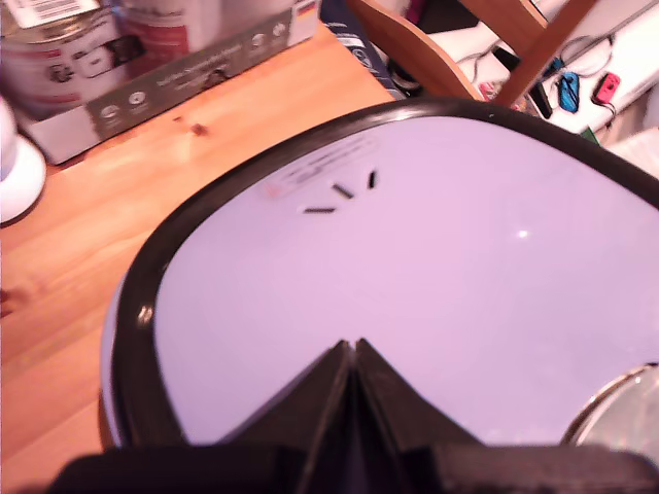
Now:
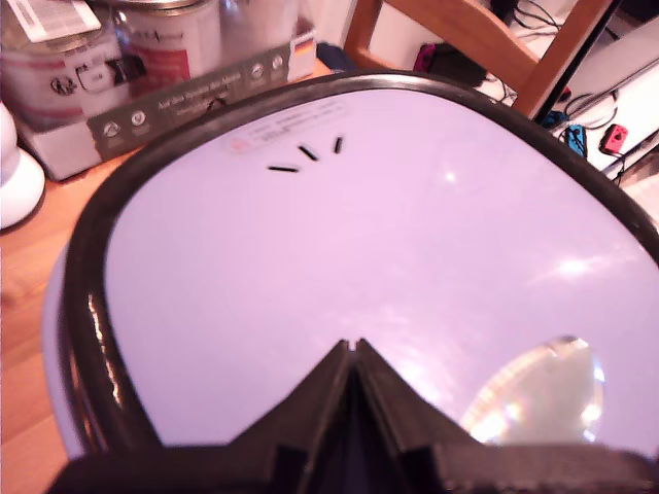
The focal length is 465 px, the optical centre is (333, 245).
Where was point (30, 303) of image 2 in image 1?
[46, 298]
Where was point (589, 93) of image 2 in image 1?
[586, 35]
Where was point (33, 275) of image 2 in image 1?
[43, 270]
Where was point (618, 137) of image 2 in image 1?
[610, 87]
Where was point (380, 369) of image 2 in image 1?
on the gripper
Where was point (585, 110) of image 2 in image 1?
[580, 56]
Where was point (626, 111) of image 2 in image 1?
[621, 58]
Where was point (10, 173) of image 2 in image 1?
[10, 166]
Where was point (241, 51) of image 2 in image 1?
[242, 21]
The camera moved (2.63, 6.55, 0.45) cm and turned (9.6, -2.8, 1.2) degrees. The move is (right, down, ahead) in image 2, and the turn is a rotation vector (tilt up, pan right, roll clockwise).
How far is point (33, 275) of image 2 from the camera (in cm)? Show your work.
Match in image 1: (43, 270)
Lens distortion: small
With the camera's turn undone = (43, 270) rotated by (-9.6, 2.8, -1.2) degrees = (69, 354)
Parallax in y = 354 - 275 = 79 px
Pixels from centre = 354 - 245 = 109 px
Depth = (focal length * move down - pixels from centre * move ahead) / parallax = (465 * 6.55 - 109 * 0.45) / 79 = (3045.75 - 49.05) / 79 = 2996.7 / 79 = 37.9 cm
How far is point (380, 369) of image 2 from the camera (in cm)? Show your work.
Match in image 1: it moves with the camera, so can't triangulate
Depth ~ 10.9 cm
